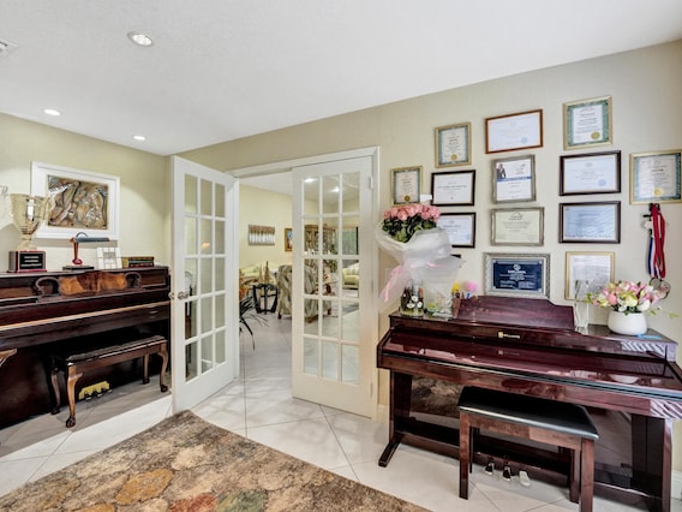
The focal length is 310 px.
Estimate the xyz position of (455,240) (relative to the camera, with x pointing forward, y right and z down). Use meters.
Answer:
(2.17, 0.79, -0.10)

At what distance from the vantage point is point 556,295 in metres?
1.94

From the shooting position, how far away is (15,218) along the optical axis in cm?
247

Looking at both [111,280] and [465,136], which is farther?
[111,280]

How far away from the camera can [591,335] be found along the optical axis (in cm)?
163

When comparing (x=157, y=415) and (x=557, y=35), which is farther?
(x=157, y=415)

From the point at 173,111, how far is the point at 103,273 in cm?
155

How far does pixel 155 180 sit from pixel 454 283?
349cm

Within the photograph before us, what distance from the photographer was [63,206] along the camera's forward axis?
2.85m

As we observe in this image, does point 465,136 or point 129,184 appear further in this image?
point 129,184

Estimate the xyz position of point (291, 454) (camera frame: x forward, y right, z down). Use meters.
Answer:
(2.03, -0.33, 1.31)

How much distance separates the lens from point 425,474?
1876mm

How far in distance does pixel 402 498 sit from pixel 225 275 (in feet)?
7.58

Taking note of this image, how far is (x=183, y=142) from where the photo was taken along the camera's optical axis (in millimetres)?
3214

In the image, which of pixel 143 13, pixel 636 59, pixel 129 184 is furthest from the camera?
pixel 129 184

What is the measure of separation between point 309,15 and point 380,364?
6.21 feet

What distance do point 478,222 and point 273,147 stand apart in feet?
6.35

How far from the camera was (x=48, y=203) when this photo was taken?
2.65 metres

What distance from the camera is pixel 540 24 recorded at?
1.58 m

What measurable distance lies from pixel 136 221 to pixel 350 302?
2.65 m

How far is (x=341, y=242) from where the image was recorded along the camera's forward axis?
2604 millimetres

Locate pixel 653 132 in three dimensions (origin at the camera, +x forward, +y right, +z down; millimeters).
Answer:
(1741, 1716, -676)

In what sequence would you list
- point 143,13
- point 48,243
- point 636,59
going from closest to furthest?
point 143,13 → point 636,59 → point 48,243
